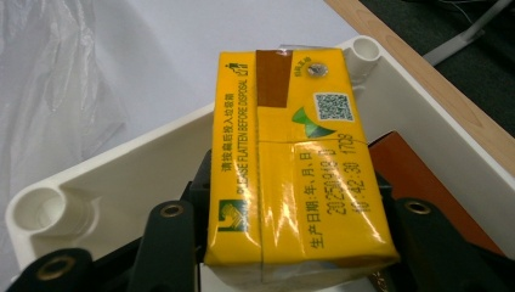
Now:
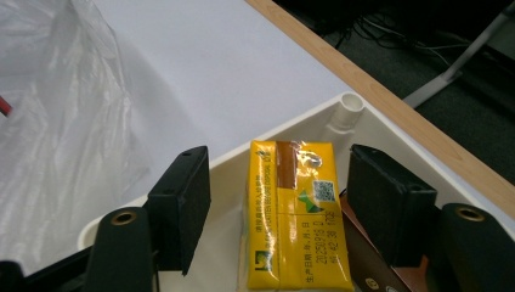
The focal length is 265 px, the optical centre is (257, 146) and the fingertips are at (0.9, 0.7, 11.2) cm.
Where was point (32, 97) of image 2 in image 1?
out of view
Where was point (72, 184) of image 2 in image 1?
[8, 139]
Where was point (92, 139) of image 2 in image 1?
[37, 85]
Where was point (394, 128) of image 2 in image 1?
[414, 83]
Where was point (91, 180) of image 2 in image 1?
[37, 136]
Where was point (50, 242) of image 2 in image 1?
out of view
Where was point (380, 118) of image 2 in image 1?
[399, 70]
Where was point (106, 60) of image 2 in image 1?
out of view
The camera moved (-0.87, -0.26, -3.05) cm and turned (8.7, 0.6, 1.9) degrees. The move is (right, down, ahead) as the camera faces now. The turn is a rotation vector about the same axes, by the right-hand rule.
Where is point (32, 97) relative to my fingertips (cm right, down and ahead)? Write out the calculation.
Match in image 1: out of view, so can't triangulate
Depth by eye: about 12.2 cm
Right of the camera: about -10.5 cm
Down from the camera: about -2.2 cm
From the fingertips = (right, down, depth) - fingertips = (-10.5, -2.2, 12.2) - (0.9, 0.7, 11.2) = (-11.4, -2.9, 1.0) cm
If I closed now, would that point be between the fingertips? no
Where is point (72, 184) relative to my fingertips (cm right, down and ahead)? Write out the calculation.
Match in image 1: (8, 139)
Lens distortion: small
Corrected for the turn = (8, 139) rotated by (-8.7, -0.6, -1.9) degrees = (1, 188)
Disparity in x = 1 - 72 = -71 px
Pixels from centre = 1 - 257 = -256 px
Depth = (focal length * move right - pixels from centre * move ahead) / disparity = (265 * (-0.87) - (-256) * (-3.05)) / (-71) = (-230.55 - 780.8) / (-71) = -1011.35 / (-71) = 14.2 cm
Right of the camera = (x - centre x) * depth / focal length = (72 - 257) * 14.2 / 265 = -9.9 cm
Down from the camera = (y - centre y) * depth / focal length = (184 - 146) * 14.2 / 265 = 2.0 cm
From the fingertips = (right, down, depth) - fingertips = (-9.9, 2.0, 14.2) - (0.9, 0.7, 11.2) = (-10.8, 1.3, 3.0) cm
If I closed now, would that point be between the fingertips? no
